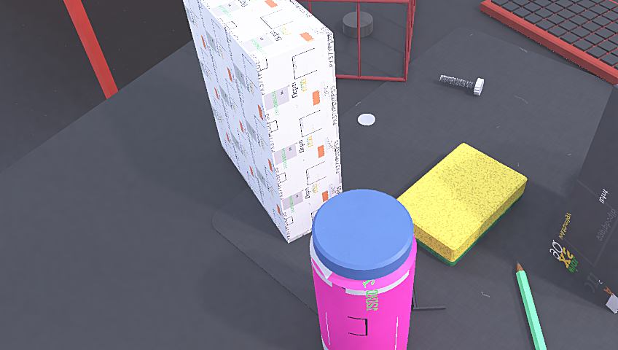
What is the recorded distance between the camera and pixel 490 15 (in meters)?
0.754

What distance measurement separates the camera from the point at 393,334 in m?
0.387

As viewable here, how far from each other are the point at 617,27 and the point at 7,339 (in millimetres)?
742

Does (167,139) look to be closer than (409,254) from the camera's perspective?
No

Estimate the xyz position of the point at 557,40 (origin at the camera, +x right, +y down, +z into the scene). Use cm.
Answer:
(30.3, -16.4, 68.4)

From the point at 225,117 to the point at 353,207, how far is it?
22.8 cm

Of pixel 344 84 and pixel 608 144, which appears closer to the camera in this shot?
pixel 608 144

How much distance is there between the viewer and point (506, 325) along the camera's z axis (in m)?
0.452

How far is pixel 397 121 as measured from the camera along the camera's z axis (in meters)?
0.629

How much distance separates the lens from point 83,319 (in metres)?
0.489

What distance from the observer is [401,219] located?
0.345 metres

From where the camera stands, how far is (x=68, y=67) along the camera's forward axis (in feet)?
8.002

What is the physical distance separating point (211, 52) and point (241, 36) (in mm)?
87

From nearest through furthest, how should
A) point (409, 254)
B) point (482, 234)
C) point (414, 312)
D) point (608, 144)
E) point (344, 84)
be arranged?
1. point (409, 254)
2. point (608, 144)
3. point (414, 312)
4. point (482, 234)
5. point (344, 84)

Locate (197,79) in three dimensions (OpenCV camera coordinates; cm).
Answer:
(-14.2, -12.1, 71.5)

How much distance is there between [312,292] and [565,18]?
1.622ft

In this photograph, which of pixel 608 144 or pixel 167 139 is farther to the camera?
pixel 167 139

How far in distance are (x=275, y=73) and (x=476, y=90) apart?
32.6cm

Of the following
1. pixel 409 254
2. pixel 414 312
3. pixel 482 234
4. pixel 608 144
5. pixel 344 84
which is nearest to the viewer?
pixel 409 254

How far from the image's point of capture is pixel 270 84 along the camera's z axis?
39.5 centimetres

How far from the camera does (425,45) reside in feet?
2.382

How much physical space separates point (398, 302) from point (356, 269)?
5.3 cm

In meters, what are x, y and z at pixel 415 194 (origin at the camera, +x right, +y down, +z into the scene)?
(0.098, 0.018, 0.518)
